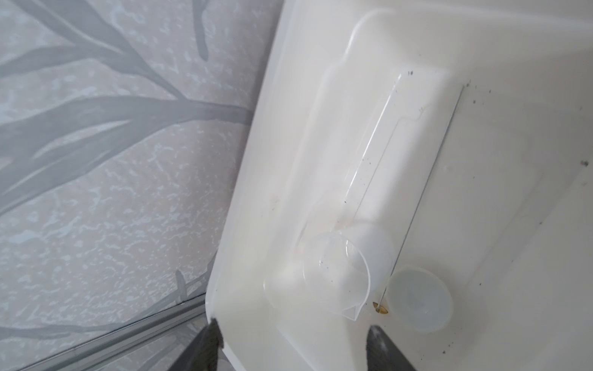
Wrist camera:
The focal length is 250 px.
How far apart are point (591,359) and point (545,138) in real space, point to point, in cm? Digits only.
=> 17.8
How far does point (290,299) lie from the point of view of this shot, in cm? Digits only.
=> 29.5
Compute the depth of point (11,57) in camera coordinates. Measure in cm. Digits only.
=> 21.3
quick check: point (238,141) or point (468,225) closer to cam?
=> point (468,225)
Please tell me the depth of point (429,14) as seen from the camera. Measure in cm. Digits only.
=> 19.3
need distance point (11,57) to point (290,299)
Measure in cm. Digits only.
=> 33.6
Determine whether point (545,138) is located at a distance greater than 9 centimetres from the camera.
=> yes
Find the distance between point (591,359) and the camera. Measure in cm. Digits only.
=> 21.4
